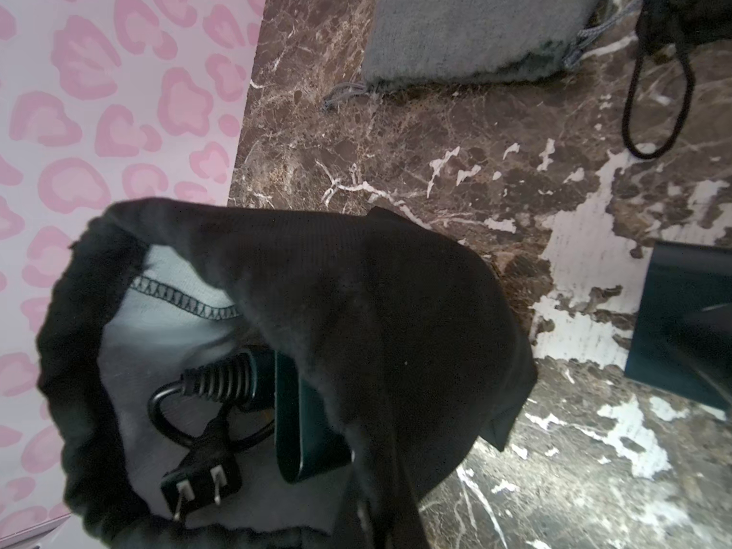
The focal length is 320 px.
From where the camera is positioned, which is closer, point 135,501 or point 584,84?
point 135,501

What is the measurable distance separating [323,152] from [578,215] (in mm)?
263

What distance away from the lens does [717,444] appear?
0.156 m

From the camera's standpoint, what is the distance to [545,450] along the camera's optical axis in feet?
0.669

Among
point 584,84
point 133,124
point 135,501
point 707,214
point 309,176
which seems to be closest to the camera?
point 135,501

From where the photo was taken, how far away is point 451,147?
0.263 meters

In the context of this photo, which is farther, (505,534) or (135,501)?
(505,534)

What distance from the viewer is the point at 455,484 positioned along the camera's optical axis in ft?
0.790

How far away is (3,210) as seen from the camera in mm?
403

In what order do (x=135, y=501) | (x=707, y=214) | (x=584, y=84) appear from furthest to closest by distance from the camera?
(x=584, y=84) > (x=707, y=214) > (x=135, y=501)

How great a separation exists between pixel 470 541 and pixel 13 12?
667 millimetres

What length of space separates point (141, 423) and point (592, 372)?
0.241 m

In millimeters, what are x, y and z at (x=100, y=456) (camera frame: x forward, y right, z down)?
(131, -106, 68)

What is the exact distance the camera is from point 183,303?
132mm

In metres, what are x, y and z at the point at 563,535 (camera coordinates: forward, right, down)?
(0.194, 0.121, 0.150)

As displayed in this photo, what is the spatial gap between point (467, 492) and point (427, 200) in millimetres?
213

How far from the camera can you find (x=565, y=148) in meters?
0.210

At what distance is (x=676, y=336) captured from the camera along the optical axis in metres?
0.137

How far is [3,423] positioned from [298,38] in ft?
2.039

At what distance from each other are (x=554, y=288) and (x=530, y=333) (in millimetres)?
32

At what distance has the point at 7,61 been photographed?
1.239ft

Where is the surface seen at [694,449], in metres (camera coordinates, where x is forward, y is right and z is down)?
(0.161, 0.169, 0.084)

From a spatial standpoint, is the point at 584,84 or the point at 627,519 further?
the point at 584,84
